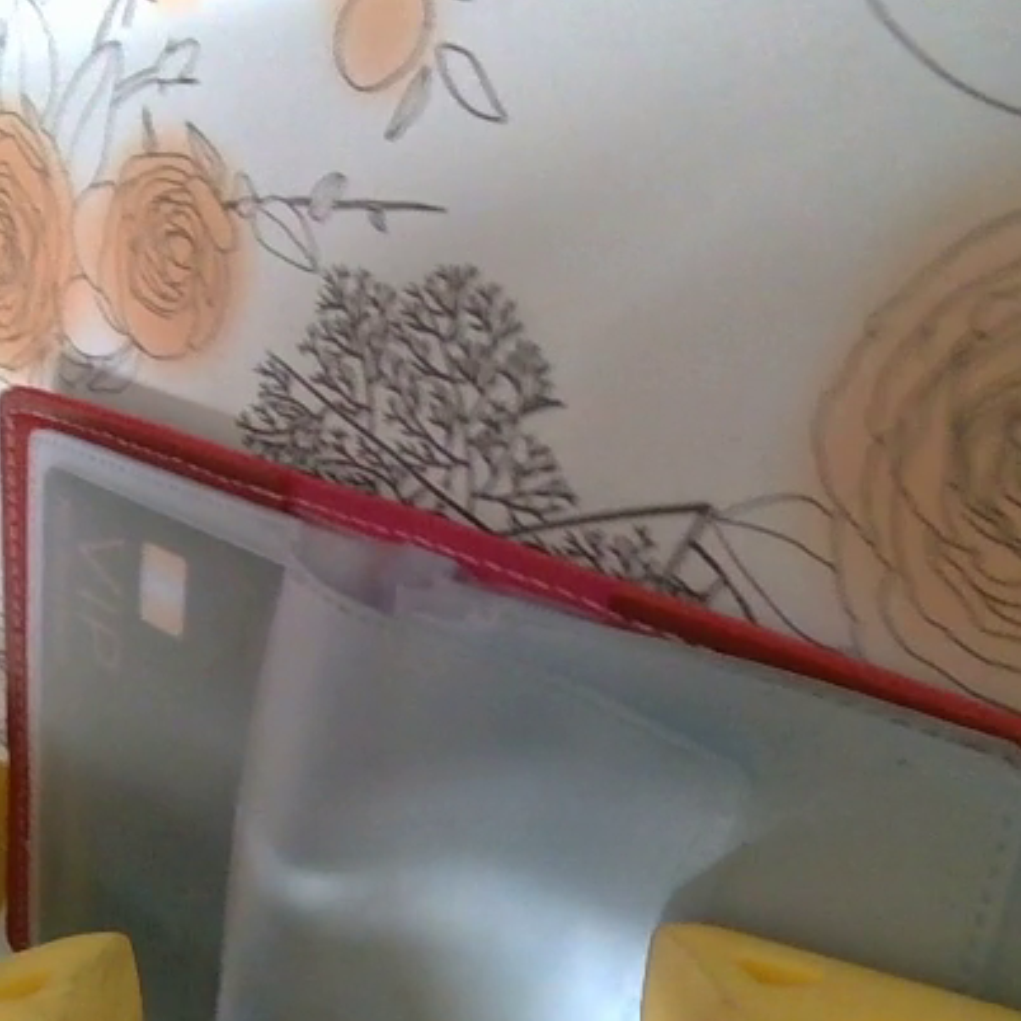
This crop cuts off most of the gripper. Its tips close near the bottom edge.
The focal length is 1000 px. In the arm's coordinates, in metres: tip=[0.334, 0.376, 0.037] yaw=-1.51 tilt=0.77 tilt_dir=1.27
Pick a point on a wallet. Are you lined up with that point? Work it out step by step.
Wallet: pixel (389, 773)
Spot straight below the gripper: (488, 914)
Gap right in the image ≈ -0.010 m
Gap up in the image ≈ 0.015 m
Image right, in the arm's axes = (cos(yaw), sin(yaw)) = (cos(-1.51), sin(-1.51)) = (0.061, -0.998)
Image up, in the arm's axes = (-sin(yaw), cos(yaw)) = (0.998, 0.061)
Move = gap right × image right + gap up × image up = -0.010 × (0.061, -0.998) + 0.015 × (0.998, 0.061) = (0.014, 0.011) m
New position = tip + move = (0.334, 0.376) + (0.014, 0.011) = (0.348, 0.387) m
Length of the move = √(0.014² + 0.011²) = 0.018 m
Lined up (within 0.02 m)? 0.018 < 0.02, so yes
